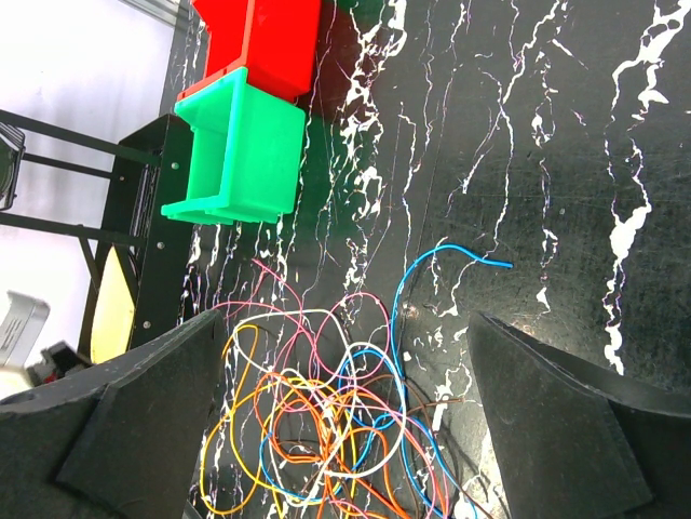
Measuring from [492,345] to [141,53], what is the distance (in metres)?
0.826

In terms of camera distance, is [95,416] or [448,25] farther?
[448,25]

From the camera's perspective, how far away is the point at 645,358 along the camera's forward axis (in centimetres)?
20.1

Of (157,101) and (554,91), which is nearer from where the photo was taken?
(554,91)

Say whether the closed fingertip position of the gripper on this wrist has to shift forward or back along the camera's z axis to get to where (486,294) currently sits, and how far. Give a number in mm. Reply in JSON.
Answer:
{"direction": "forward", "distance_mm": 113}

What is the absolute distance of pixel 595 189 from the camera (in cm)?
22.5

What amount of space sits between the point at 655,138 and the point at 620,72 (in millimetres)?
43

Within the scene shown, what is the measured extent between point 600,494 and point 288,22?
425 millimetres

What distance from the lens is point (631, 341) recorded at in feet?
0.674

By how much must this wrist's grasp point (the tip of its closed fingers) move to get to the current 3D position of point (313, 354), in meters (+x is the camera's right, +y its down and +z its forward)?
(-0.030, 0.058, 0.218)

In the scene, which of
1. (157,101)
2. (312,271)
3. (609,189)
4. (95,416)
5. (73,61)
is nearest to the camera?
(95,416)

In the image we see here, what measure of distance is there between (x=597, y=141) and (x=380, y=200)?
0.506 ft

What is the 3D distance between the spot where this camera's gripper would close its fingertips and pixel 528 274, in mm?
144

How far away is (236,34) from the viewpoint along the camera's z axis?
49.8cm

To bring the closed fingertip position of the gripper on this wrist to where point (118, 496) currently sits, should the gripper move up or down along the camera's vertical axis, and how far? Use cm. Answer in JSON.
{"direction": "down", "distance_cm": 2.5}

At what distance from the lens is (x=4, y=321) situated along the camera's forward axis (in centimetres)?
25.2

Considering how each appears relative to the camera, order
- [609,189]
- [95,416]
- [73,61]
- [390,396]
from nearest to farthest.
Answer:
[95,416] → [609,189] → [390,396] → [73,61]

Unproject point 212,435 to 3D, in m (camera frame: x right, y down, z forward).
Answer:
(-0.154, 0.191, 0.470)

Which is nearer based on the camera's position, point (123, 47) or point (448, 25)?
point (448, 25)

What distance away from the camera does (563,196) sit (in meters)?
0.237

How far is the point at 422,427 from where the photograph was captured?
0.273 meters

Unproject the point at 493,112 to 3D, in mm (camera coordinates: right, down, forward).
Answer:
(94, -98, 273)

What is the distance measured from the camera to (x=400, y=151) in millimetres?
326

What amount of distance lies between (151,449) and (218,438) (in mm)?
409

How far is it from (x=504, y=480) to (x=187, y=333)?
96mm

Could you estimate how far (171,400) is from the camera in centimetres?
10.3

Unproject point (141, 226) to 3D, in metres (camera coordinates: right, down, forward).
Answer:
(-0.347, -0.063, 0.703)
